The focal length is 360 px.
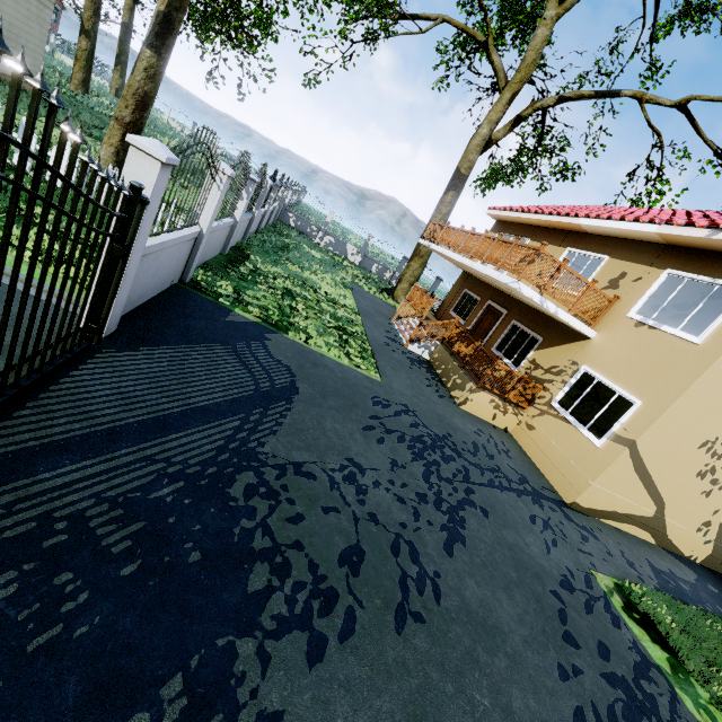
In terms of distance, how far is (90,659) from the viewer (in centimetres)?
223

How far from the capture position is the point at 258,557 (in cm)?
338

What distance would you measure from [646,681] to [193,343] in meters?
8.06

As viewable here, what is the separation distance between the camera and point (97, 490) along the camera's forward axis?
10.3ft

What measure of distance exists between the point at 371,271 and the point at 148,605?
87.1 ft

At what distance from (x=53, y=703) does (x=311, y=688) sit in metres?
1.62

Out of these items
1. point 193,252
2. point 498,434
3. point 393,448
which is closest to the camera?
point 393,448

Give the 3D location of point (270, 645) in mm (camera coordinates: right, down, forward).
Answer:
(-708, 2221, 2814)

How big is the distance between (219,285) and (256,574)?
6.98m

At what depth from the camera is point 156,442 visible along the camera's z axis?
388 cm

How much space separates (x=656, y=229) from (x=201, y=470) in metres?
11.5

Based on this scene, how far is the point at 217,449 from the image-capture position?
426 cm

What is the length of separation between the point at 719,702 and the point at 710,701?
0.76ft

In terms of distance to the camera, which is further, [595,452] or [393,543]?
[595,452]

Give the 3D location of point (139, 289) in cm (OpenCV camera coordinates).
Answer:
(-351, -113, 572)

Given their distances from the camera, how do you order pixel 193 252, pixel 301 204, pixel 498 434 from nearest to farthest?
pixel 193 252, pixel 498 434, pixel 301 204

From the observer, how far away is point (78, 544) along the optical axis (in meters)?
2.71

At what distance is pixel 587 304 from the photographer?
32.5ft

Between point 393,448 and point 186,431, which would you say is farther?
point 393,448

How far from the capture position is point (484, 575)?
4.87 m

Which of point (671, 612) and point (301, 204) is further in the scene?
point (301, 204)

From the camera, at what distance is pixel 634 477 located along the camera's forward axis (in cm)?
847

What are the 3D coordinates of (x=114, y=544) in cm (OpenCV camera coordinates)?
(-194, 144, 284)
